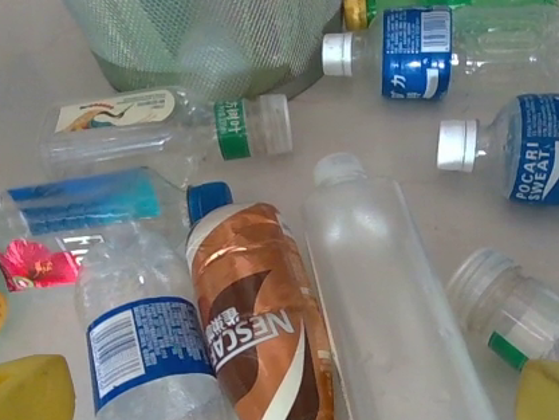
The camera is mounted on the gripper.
> How deep is the blue-labelled bottle near (417, 54) relative to the fingertips, in the gripper's pointing direction?
(1) 0.284 meters
(2) 0.547 meters
(3) 0.148 meters
(4) 1.052 meters
1
> How much do the fingers need to go left or right to get in line with the blue-labelled bottle near (417, 54)?
(1) left: 0.081 meters
(2) right: 0.081 meters
2
